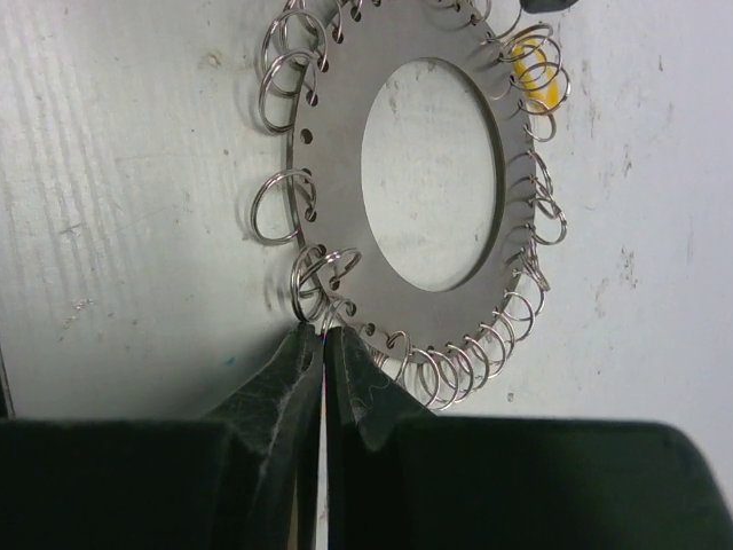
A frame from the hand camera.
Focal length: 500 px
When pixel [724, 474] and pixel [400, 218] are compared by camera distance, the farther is pixel [724, 474].
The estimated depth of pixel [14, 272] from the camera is 10 cm.
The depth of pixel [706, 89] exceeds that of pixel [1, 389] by 35 cm.
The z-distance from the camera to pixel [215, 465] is 4 cm.
